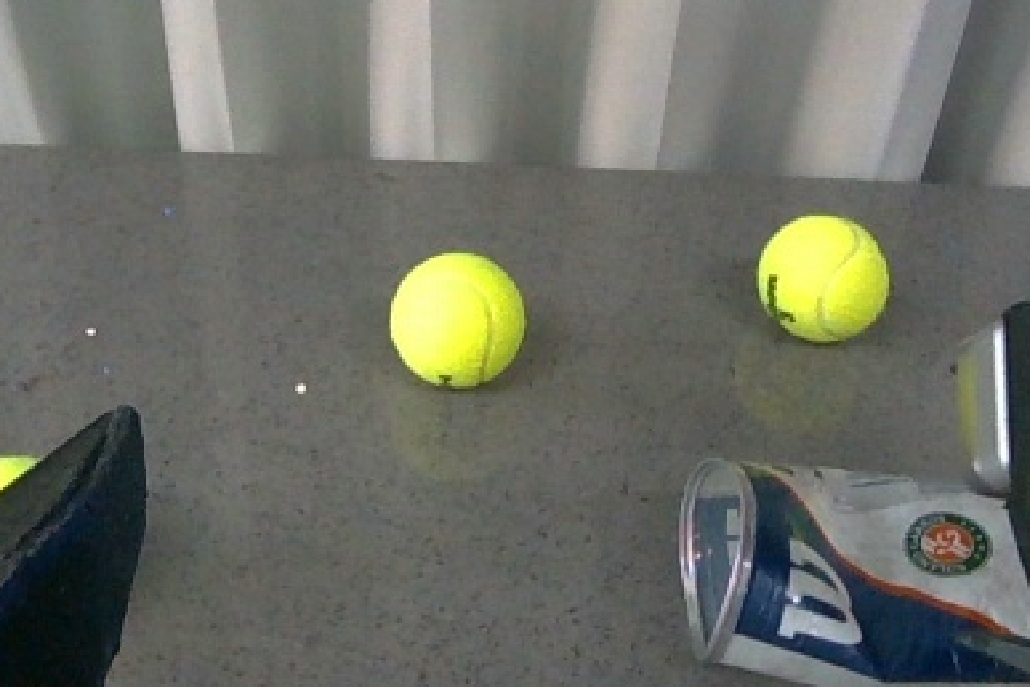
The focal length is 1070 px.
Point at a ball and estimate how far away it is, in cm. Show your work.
Location: (459, 315)
Edge pixels: (446, 253), (468, 387)
Size in pixels = sqrt((468 - 446)^2 + (387 - 253)^2) = 136 px
Real size ≈ 6.7 cm
Depth = focal length * real size / size in pixels = 1070 * 6.7 / 136 = 52.7 cm
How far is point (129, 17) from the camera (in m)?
0.718
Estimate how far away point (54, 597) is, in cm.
8.2
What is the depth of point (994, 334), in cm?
24.1
